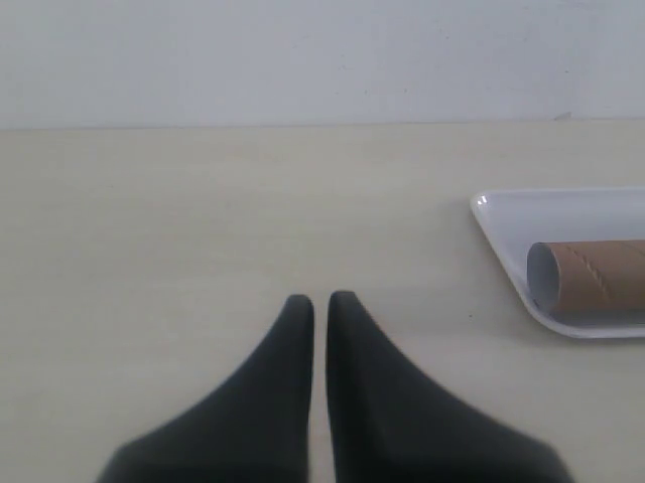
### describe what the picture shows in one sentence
Two dark gripper fingers point out over a mostly empty light tabletop, with a brown cardboard tube in a white tray on the right and a pale wall behind.

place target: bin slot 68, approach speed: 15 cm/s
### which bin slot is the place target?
The place target is bin slot 68.

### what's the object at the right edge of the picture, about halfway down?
It's a brown cardboard tube lying on its side in a white tray.

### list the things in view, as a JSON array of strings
["white tray", "brown cardboard tube", "light tabletop", "white wall", "dark gripper fingers"]

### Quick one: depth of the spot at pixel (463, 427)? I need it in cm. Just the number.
6.3

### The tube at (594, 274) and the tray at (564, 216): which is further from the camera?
tray

